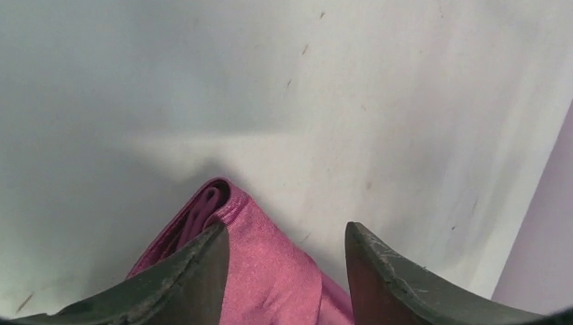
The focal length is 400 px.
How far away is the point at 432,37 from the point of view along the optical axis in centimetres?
23.0

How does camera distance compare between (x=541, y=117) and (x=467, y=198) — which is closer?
(x=467, y=198)

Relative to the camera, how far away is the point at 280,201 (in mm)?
179

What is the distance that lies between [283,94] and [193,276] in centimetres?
8.0

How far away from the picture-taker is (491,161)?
410mm

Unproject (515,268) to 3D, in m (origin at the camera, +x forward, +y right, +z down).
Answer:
(0.730, 0.425, 0.197)

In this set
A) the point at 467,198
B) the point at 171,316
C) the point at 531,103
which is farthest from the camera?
the point at 531,103

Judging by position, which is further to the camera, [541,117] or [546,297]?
[546,297]

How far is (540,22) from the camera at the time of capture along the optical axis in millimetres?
368

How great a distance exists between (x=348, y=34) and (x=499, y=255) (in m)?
0.61

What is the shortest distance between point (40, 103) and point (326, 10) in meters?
0.11

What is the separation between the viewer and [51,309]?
117 millimetres

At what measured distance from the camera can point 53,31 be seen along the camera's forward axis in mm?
95

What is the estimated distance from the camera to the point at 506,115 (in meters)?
0.39

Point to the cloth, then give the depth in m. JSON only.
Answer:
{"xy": [270, 284], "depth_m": 0.180}

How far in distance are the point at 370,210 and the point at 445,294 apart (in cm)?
17.1

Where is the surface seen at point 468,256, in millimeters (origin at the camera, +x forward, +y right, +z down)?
(481, 221, 114)

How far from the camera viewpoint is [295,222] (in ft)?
0.64
